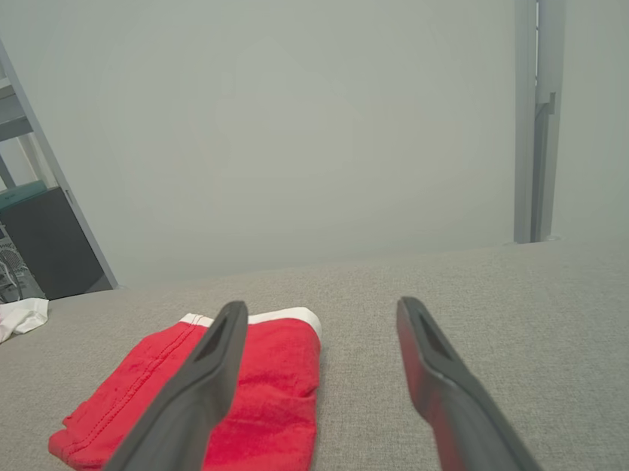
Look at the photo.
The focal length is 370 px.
Compare the spot at 54,221 with the garment at 279,384: which one is closer to the camera? Tell me briefly.
The garment at 279,384, it seems.
Now determine: the spot at 349,415 or the spot at 461,314, which is farther from the camera? Tell me briefly.
The spot at 461,314 is the farther one.
Camera distance of the spot at 145,217? Tell me briefly.
The spot at 145,217 sits about 86.9cm away.
